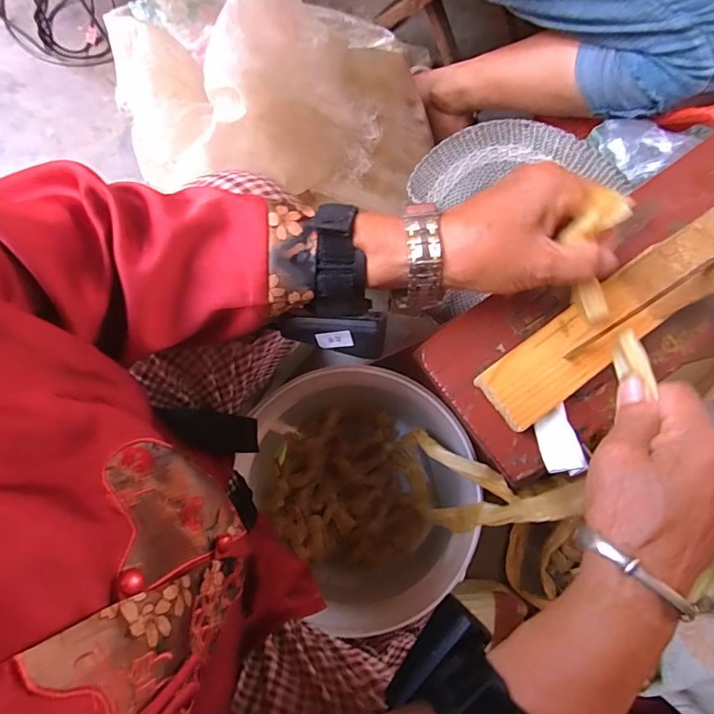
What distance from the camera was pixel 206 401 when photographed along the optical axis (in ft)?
1.274

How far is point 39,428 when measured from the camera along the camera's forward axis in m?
0.221

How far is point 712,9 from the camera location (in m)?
0.432

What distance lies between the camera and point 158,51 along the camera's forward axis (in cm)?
48.6

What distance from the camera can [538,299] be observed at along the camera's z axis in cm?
33.7

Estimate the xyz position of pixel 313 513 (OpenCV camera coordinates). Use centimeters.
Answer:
(-5.9, 21.0, 62.7)

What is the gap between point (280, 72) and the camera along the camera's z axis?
1.445 feet

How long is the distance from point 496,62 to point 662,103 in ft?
0.718

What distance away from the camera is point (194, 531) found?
0.295 m

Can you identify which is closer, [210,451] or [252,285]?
[252,285]

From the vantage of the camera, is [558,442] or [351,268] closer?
[351,268]

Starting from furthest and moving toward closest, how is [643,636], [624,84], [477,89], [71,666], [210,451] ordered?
1. [477,89]
2. [624,84]
3. [210,451]
4. [643,636]
5. [71,666]

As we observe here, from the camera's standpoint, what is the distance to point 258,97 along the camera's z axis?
0.415 meters

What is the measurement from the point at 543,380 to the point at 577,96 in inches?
17.39

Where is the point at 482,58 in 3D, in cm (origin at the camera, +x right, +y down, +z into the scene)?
(17.1, -41.0, 63.5)

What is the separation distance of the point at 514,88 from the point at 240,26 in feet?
1.220

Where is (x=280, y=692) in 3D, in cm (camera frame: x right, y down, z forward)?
(-5.4, 23.2, 32.4)

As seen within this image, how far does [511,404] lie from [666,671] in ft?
1.666

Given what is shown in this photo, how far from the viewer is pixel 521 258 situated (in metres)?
0.253

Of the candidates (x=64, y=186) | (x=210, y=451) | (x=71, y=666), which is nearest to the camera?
(x=71, y=666)

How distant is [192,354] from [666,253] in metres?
0.326

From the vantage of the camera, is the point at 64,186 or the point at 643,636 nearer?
the point at 643,636
